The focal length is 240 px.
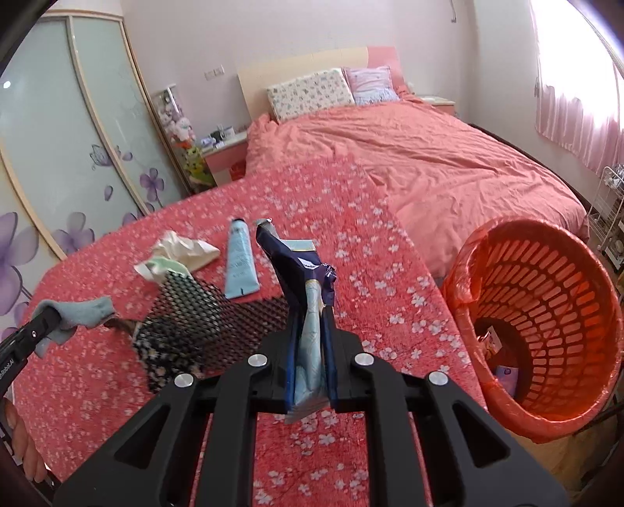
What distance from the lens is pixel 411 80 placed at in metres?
1.83

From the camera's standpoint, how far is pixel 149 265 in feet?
0.76

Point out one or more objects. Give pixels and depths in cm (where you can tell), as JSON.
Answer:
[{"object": "orange basket", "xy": [546, 312]}, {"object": "dark blue wrapper", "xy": [296, 265], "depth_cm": 12.0}]

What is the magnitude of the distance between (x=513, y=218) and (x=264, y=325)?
330 mm

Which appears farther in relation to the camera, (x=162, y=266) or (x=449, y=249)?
(x=449, y=249)

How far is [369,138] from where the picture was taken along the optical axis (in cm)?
113.4

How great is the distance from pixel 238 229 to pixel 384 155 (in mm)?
899

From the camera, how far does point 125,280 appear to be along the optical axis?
30.2 centimetres

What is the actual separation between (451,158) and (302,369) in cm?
108.8

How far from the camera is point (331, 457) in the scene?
119mm

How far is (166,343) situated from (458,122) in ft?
5.88

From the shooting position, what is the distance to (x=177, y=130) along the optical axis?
165.6 centimetres

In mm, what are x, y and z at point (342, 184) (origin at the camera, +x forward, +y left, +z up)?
(347, -46, 104)

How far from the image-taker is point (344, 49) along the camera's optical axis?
1.54 meters

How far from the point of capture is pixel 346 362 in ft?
0.26

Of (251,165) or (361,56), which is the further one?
(361,56)

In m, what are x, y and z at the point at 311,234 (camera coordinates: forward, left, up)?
(0.280, 0.001, 0.024)

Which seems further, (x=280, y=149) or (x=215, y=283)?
(x=280, y=149)
